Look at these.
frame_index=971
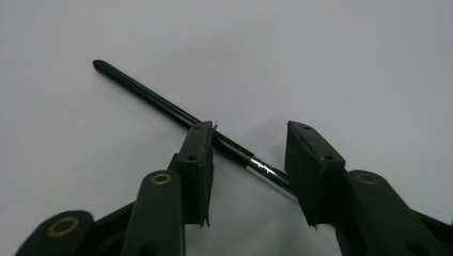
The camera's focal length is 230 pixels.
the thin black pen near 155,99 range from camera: 12.0 cm.
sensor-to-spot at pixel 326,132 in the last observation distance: 11.7 cm.
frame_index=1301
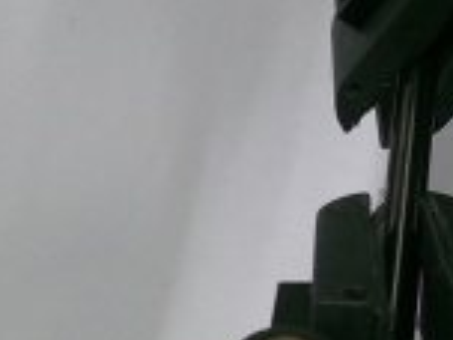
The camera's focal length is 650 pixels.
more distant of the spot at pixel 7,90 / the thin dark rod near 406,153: The spot at pixel 7,90.
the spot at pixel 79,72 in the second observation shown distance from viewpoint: 22.5 cm.
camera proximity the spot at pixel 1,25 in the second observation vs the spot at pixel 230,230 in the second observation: The spot at pixel 230,230 in the second observation.
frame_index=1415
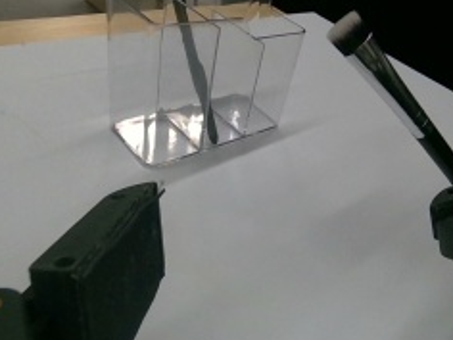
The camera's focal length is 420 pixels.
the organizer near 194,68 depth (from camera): 25.9 cm.
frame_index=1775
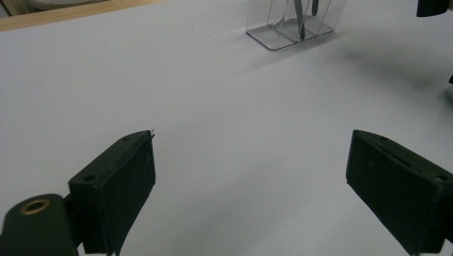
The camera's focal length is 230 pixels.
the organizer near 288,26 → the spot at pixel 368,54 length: 11.8 cm.
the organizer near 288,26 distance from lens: 27.5 cm.
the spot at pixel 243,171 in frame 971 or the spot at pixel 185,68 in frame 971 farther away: The spot at pixel 185,68 in frame 971.
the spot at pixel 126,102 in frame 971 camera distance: 12.3 cm.
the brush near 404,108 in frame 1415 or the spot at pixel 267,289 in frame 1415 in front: The brush near 404,108 in frame 1415.
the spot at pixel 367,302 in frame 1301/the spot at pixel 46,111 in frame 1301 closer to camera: The spot at pixel 367,302 in frame 1301.
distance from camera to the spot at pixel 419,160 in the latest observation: 7.1 cm.
